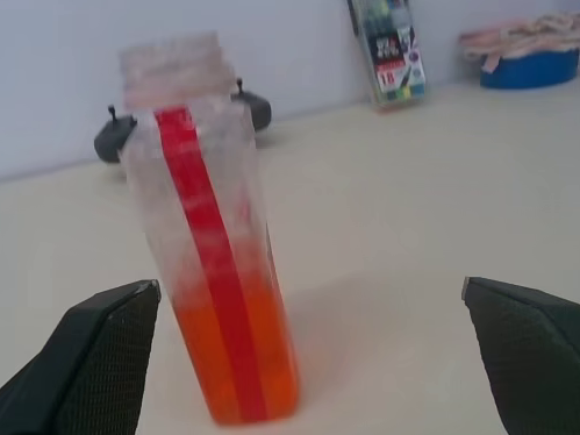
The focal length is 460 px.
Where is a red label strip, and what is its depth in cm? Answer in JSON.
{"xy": [180, 147], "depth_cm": 14.3}
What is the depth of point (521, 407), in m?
0.081
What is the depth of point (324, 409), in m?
0.208
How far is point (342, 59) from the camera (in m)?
0.643
